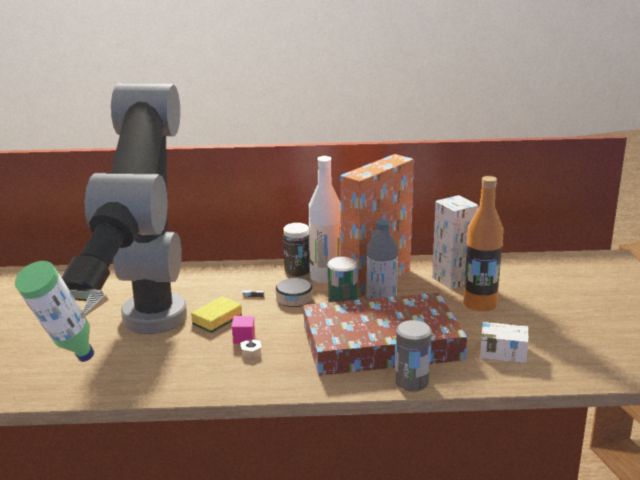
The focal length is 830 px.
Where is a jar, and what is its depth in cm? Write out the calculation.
Pixel: (296, 249)
Edge pixels: (296, 223), (296, 275)
Apparent size = 275 − 223 = 52 px
True size ≈ 12.6 cm
Distance = focal length × true size ÷ apparent size = 830 × 12.6 ÷ 52 = 201.1 cm
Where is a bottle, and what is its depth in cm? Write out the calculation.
Pixel: (382, 263)
Edge pixels: (382, 220), (382, 297)
Apparent size = 297 − 220 = 77 px
True size ≈ 17.7 cm
Distance = focal length × true size ÷ apparent size = 830 × 17.7 ÷ 77 = 190.8 cm
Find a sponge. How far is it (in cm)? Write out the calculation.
Pixel: (216, 314)
Edge pixels: (195, 325), (238, 303)
Apparent size = √((238 − 195)² + (325 − 303)²) = 48 px
True size ≈ 10.8 cm
Distance = focal length × true size ÷ apparent size = 830 × 10.8 ÷ 48 = 186.8 cm
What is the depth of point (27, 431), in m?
2.477
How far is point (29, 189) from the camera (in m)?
2.164
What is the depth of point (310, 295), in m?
1.893
